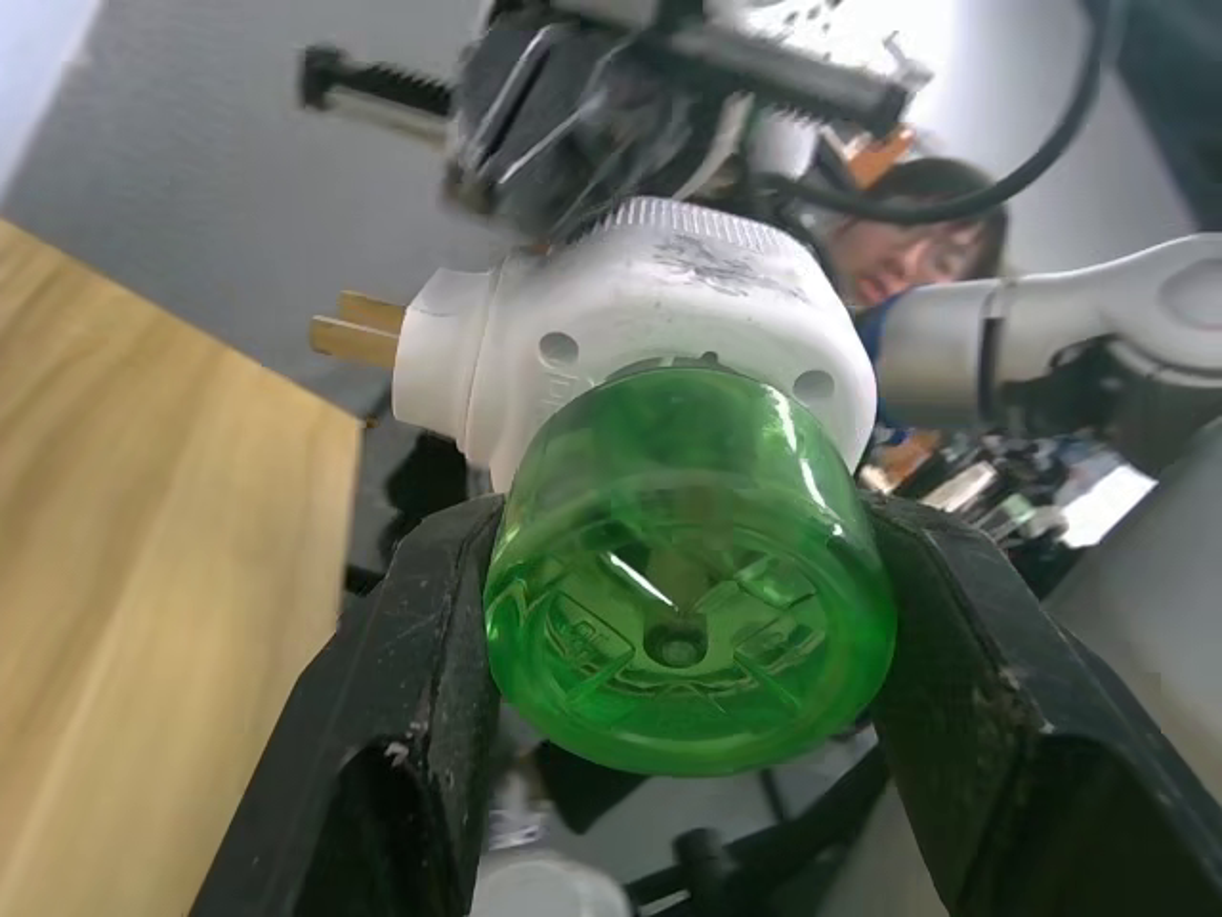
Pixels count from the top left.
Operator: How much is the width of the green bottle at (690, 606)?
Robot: 3.9 cm
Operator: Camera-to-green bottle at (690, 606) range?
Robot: 7.8 cm
